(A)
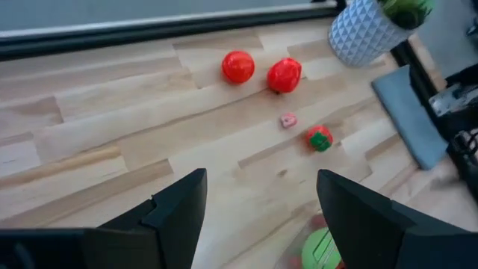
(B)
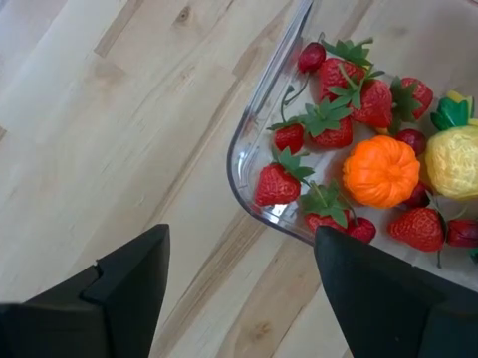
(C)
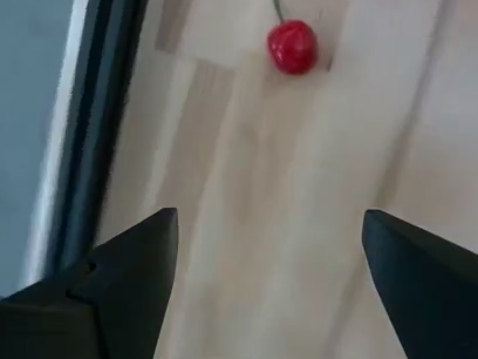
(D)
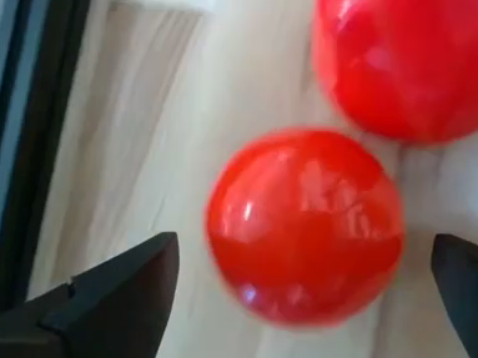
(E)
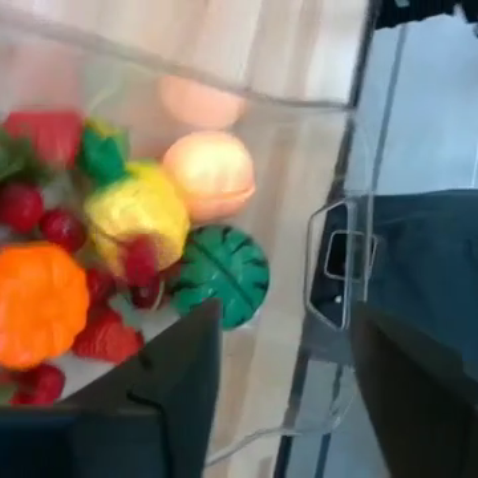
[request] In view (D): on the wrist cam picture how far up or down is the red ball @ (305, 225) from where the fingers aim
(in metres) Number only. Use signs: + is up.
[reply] 0.012
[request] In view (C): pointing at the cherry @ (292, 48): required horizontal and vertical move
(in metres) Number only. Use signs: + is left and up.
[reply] [-0.013, 0.044]
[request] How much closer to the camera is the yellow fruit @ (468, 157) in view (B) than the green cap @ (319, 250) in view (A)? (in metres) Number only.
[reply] 0.122
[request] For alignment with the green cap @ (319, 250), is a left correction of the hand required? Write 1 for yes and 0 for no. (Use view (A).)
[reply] 0
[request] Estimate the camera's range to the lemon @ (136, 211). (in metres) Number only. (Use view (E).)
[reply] 0.199
